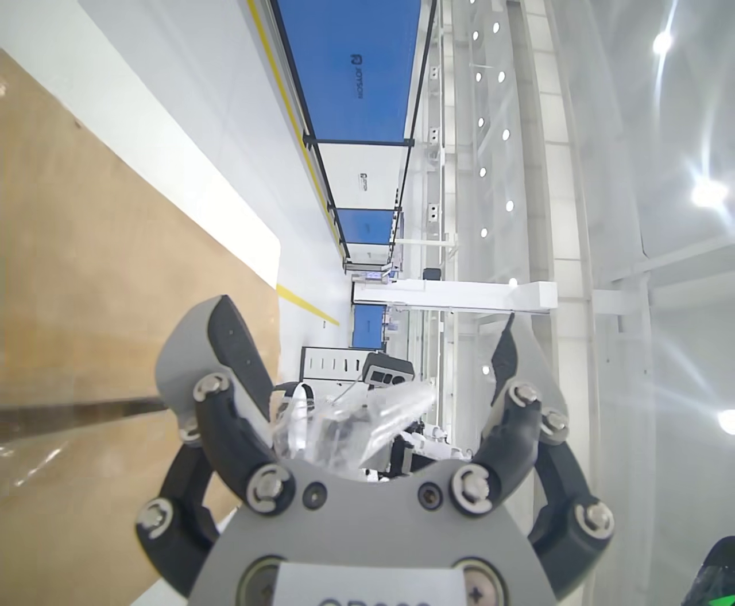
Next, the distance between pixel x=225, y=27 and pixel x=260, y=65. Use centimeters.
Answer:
45.7 cm.
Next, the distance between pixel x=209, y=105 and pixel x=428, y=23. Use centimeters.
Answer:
152.7 cm.
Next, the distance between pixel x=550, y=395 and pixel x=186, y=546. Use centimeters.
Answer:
10.8 cm.
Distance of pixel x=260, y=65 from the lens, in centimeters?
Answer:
183.5 cm.
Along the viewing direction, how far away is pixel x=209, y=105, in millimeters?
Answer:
1370 mm.
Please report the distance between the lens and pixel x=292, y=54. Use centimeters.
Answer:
197.7 cm.
